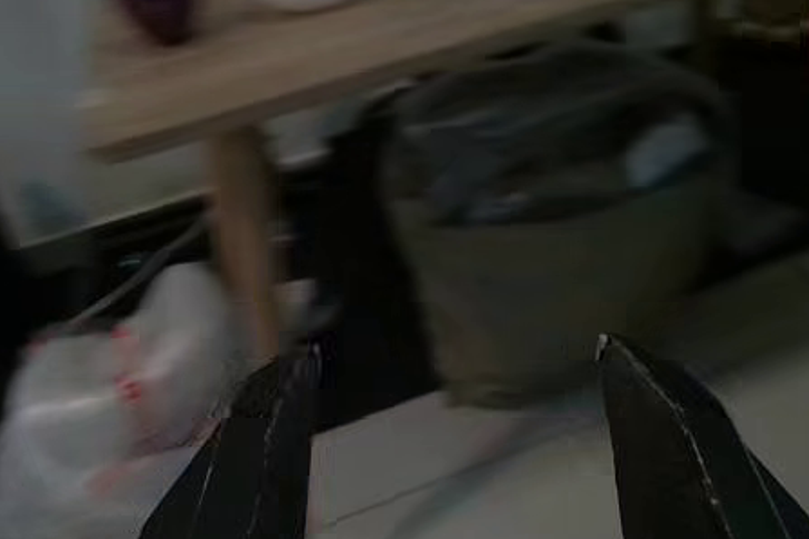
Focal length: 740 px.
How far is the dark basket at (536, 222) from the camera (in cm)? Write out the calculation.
Physical span ≈ 47.4 cm
Edge pixels: (405, 265), (734, 158)
Apparent span = √((734 − 405)² + (265 − 158)²) = 346 px
Distance = focal length × physical span ÷ apparent span = 740 × 47.4 ÷ 346 = 101.4 cm
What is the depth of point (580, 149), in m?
0.960
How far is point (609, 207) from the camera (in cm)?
91.6
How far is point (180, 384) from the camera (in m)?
1.083
